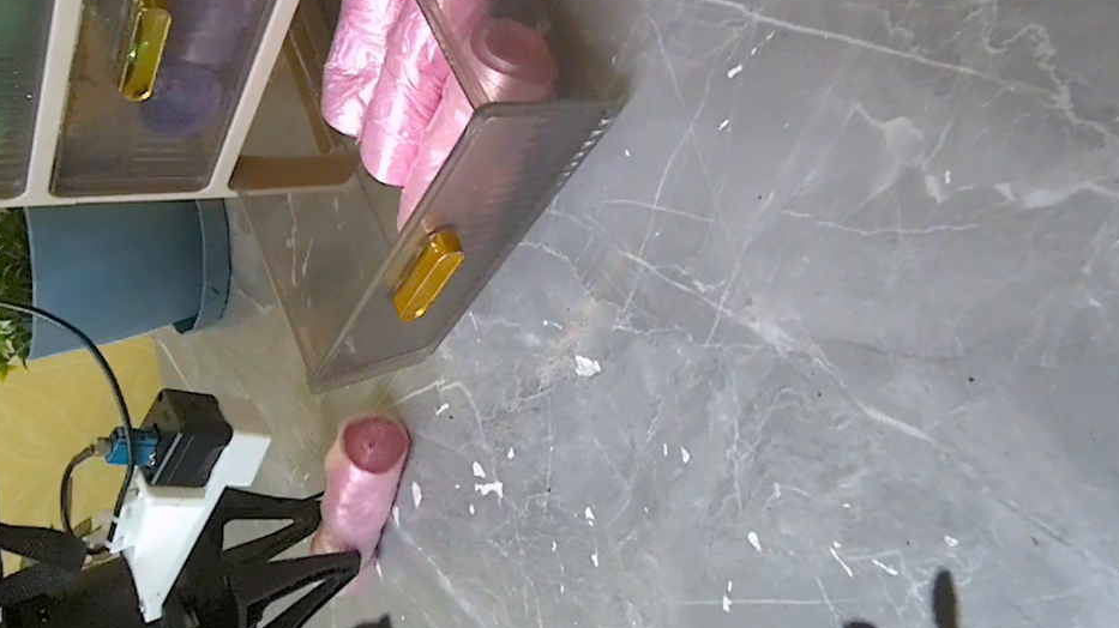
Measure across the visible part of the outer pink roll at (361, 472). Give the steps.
Real size: about 7.4 cm
Edges: (341, 551), (377, 416)
Size in pixels = sqrt((377 - 341)^2 + (551 - 416)^2) = 140 px
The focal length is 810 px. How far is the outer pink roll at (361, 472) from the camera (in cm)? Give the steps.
Depth = focal length * real size / size in pixels = 810 * 7.4 / 140 = 42.8 cm
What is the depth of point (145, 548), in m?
0.358
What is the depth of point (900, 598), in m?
0.243
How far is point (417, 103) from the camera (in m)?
0.344
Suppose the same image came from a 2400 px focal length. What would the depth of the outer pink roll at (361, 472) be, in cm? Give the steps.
Depth = focal length * real size / size in pixels = 2400 * 7.4 / 140 = 126.9 cm
